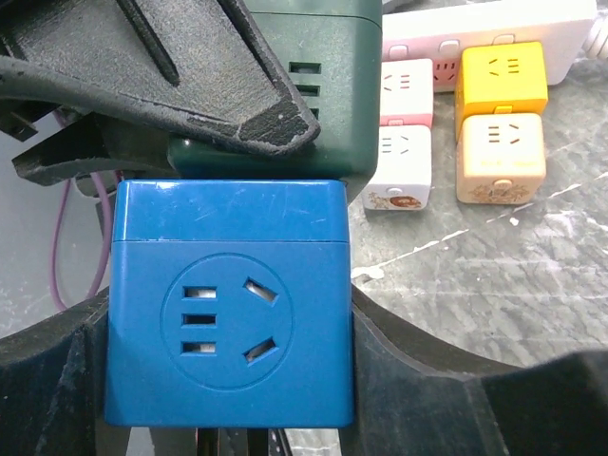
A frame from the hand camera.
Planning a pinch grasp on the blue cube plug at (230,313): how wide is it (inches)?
To fit around the blue cube plug at (230,313), the fingers should spread 2.2 in.
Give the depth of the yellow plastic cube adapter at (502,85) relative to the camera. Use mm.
The distance from the camera to the yellow plastic cube adapter at (502,85) is 329 mm.
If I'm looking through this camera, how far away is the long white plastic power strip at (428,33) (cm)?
Looking through the camera, the long white plastic power strip at (428,33) is about 34.6 cm away.
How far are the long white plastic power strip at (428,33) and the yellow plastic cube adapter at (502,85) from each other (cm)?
The actual distance between the long white plastic power strip at (428,33) and the yellow plastic cube adapter at (502,85) is close to 7.4 cm.
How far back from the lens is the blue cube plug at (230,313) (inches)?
The distance between the lens and the blue cube plug at (230,313) is 3.7 in.
